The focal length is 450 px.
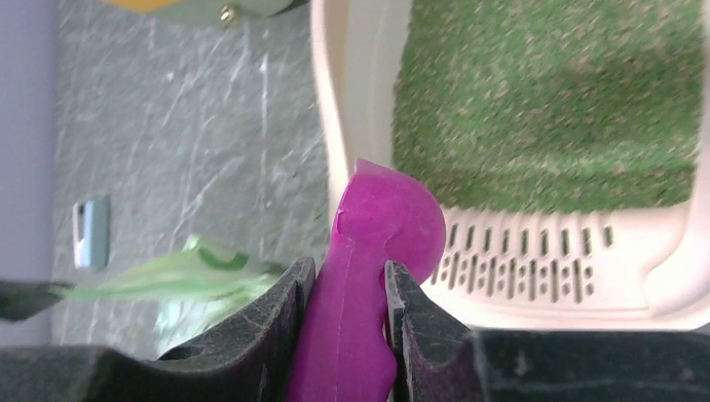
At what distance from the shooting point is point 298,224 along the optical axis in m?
0.494

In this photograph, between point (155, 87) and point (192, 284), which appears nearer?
point (192, 284)

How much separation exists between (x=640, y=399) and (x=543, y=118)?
0.353m

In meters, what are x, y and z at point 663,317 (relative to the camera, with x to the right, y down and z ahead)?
(0.170, 0.064, 0.235)

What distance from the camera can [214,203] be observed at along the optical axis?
1.872 feet

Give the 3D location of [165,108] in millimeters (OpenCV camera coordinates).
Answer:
(-263, -128, 631)

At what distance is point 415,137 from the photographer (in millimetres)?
409

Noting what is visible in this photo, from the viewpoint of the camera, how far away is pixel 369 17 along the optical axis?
0.392m

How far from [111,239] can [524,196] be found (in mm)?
616

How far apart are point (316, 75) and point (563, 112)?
0.192m

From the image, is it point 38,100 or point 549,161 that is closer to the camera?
point 549,161

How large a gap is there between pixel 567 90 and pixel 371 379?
32.2 cm

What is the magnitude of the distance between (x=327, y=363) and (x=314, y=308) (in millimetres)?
21

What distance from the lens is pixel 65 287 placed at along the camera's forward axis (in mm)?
366

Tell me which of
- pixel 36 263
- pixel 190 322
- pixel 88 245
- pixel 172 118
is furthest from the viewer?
pixel 36 263

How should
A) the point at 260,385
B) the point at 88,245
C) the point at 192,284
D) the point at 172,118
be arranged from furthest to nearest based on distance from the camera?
the point at 88,245
the point at 172,118
the point at 192,284
the point at 260,385

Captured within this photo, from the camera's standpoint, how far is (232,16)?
0.478 meters

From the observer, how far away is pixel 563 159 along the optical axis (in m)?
0.343

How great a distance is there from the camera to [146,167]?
0.652 metres

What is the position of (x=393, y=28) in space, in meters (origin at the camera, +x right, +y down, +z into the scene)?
(0.035, -0.159, 0.415)

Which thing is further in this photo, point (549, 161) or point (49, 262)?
point (49, 262)

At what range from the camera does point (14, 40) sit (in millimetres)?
771

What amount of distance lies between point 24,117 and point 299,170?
1.929 ft
